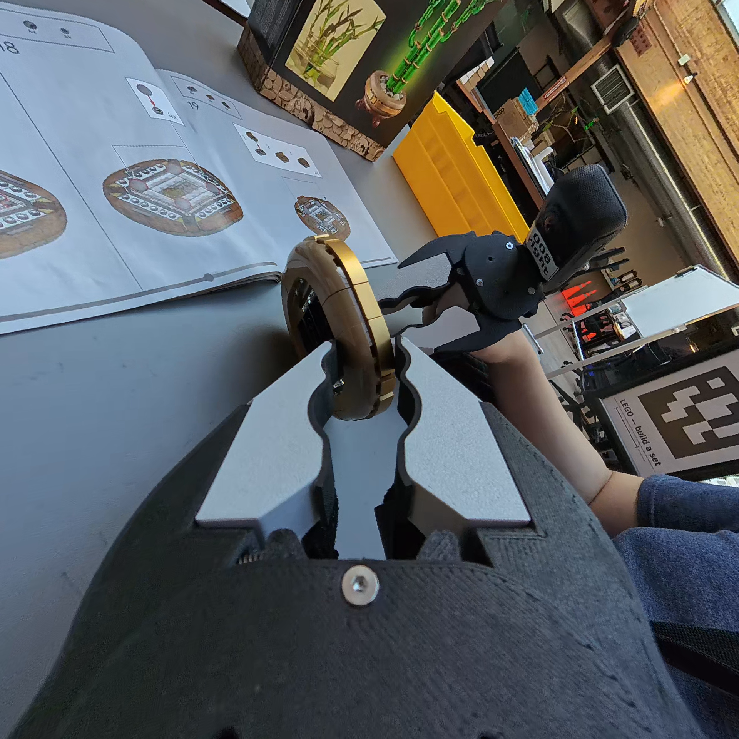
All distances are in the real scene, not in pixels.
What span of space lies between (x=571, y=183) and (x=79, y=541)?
0.903ft

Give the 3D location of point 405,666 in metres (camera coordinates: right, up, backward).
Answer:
(0.005, -0.040, -0.042)

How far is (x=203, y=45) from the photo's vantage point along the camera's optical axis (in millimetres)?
277

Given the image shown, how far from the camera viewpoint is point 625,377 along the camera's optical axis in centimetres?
273.6

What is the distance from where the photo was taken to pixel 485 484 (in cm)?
7.0

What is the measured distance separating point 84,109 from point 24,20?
0.05 metres

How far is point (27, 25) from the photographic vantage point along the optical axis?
0.16 meters

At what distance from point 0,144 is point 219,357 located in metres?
0.13

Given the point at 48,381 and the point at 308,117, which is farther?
the point at 308,117

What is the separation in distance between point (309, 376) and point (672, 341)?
4.23 m

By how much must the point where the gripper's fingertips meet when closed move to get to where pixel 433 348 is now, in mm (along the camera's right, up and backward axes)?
(48, 1, -74)

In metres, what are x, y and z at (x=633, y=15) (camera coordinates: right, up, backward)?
(4.199, 5.625, -4.927)

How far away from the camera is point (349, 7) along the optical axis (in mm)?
275

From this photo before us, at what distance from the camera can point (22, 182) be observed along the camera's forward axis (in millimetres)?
139

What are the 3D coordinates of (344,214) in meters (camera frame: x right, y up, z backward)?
(-0.027, 0.167, -0.335)

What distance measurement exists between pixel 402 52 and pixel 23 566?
481mm

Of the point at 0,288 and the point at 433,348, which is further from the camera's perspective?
the point at 433,348

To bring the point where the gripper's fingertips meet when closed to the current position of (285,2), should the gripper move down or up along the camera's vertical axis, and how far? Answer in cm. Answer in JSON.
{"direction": "up", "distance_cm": 30.2}

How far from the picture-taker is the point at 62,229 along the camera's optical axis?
0.14 metres

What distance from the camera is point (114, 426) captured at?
0.423 feet

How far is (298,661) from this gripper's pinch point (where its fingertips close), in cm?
12.3

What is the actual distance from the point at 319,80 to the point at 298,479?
1.343 feet

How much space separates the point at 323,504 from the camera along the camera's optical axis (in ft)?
0.25

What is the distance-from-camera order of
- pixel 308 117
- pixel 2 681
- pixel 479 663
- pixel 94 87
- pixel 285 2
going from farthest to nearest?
1. pixel 308 117
2. pixel 285 2
3. pixel 94 87
4. pixel 2 681
5. pixel 479 663

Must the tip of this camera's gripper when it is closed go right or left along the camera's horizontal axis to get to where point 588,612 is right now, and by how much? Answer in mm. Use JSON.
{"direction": "right", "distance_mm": 36}

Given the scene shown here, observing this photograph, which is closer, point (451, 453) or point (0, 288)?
point (451, 453)

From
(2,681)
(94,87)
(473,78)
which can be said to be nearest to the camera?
(2,681)
